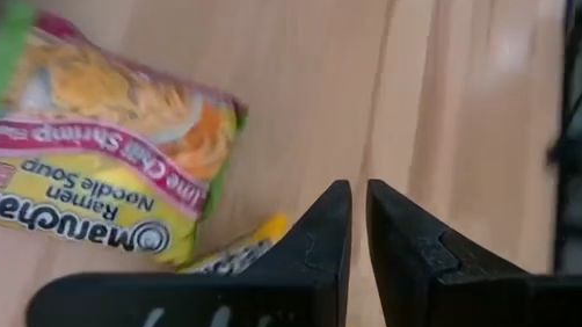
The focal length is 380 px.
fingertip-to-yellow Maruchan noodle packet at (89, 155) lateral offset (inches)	left 5.5
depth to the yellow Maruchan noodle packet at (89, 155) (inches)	7.9
